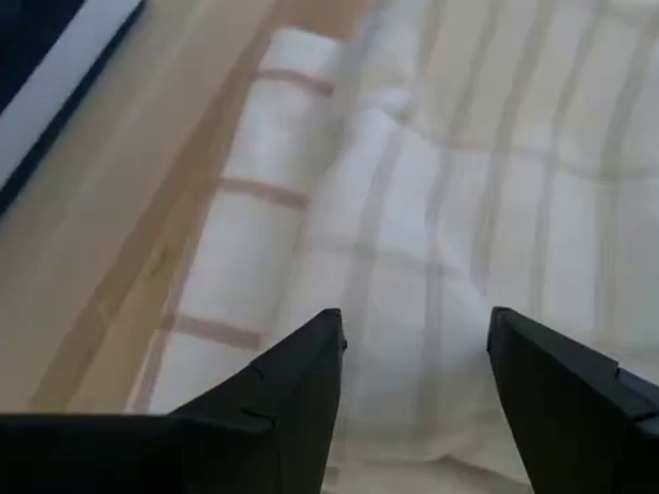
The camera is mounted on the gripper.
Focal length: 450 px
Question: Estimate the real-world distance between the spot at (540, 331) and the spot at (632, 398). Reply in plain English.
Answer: Approximately 2.7 centimeters.

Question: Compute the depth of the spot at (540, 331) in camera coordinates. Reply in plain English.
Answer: 8.5 centimeters or so.

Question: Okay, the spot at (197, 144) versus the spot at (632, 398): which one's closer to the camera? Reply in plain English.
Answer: Going with the spot at (632, 398).

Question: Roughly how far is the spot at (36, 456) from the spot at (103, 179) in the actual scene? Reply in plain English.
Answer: About 19.8 centimeters apart.

